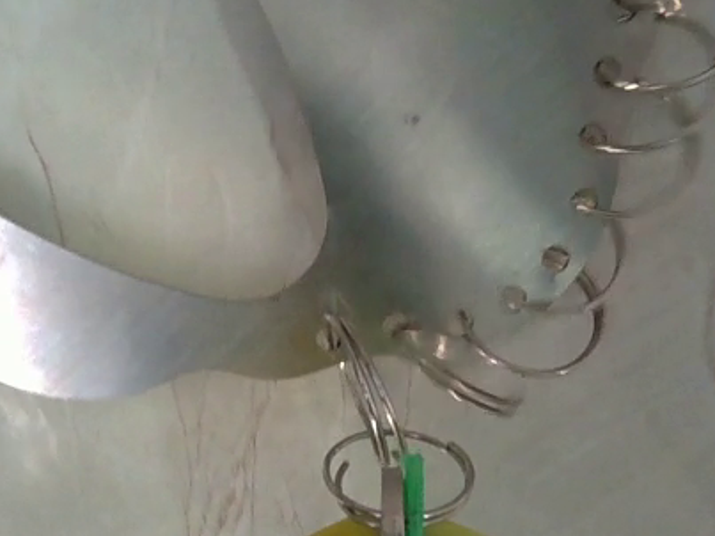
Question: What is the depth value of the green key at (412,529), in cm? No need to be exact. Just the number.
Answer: 7

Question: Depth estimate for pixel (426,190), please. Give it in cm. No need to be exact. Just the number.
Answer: 11

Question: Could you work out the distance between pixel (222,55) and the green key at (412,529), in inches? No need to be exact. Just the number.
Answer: 3

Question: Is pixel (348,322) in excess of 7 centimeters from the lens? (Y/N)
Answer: Y

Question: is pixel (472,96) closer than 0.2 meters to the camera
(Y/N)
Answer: Y

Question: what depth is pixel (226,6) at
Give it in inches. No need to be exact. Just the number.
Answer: 4

